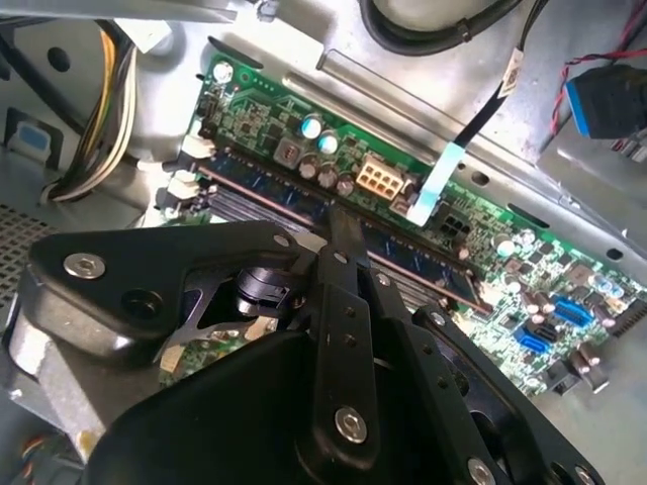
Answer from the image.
<question>Would you say pixel x=392, y=111 sits under 80 mm away from the camera? (yes/no)</question>
<answer>no</answer>
<question>Is the separation between pixel x=286, y=332 and the camera under 70 mm? (yes/no)</question>
<answer>no</answer>
<question>I'd like to know which is nearer the camera: pixel x=602, y=445 or pixel x=53, y=375.</question>
<answer>That would be pixel x=53, y=375.</answer>
